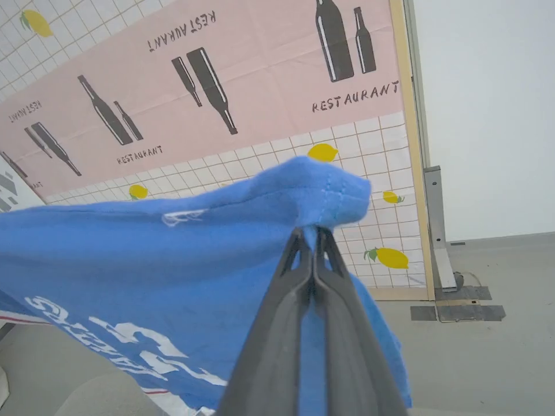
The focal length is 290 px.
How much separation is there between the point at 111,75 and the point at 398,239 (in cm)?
81.5

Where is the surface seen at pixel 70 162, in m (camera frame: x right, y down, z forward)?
(-0.640, -0.141, 0.927)

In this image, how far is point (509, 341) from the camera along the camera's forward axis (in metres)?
0.68

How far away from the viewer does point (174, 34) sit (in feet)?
1.95

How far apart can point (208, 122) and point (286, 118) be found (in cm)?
19.5

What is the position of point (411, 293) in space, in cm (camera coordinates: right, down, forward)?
(41.4, 26.4, 84.9)

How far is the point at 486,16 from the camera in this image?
0.55m

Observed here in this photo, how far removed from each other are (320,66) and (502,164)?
581 mm

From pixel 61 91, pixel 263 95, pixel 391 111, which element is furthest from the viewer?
pixel 61 91

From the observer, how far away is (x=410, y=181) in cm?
63.0

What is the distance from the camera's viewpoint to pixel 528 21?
53.4 cm

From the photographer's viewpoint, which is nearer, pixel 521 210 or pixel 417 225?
pixel 417 225

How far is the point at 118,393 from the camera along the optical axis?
0.60 m

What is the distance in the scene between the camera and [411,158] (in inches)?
23.52

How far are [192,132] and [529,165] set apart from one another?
0.89 m

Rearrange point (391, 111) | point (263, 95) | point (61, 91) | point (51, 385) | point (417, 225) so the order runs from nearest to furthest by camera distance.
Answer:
point (391, 111), point (263, 95), point (417, 225), point (61, 91), point (51, 385)

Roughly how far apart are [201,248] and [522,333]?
0.91 metres

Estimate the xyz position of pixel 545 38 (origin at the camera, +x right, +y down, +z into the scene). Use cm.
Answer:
(57.4, -36.6, 54.0)

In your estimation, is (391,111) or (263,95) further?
(263,95)

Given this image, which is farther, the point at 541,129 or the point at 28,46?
the point at 28,46

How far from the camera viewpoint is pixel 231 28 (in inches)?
21.93

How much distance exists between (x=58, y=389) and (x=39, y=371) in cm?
23.8

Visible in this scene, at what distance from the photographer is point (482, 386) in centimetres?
63.0
